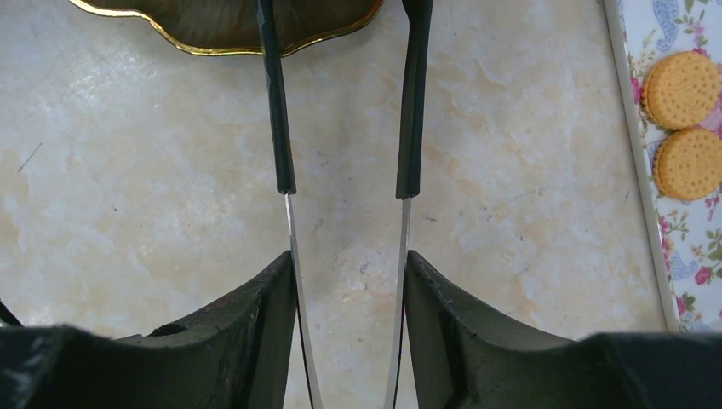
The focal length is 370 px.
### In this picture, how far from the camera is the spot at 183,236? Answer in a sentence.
It's roughly 21.2 centimetres from the lens.

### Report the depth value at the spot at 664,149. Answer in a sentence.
I'd estimate 24.3 centimetres.

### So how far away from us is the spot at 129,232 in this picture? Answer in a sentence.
That's 20.7 centimetres.

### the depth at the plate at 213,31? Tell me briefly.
Roughly 17.3 centimetres.

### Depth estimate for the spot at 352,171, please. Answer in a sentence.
I'd say 22.3 centimetres.

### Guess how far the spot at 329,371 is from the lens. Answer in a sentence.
I'd say 23.4 centimetres.

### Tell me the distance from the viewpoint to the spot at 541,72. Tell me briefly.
Depth: 23.4 centimetres.

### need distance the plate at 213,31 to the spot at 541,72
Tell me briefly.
Approximately 19.6 centimetres.

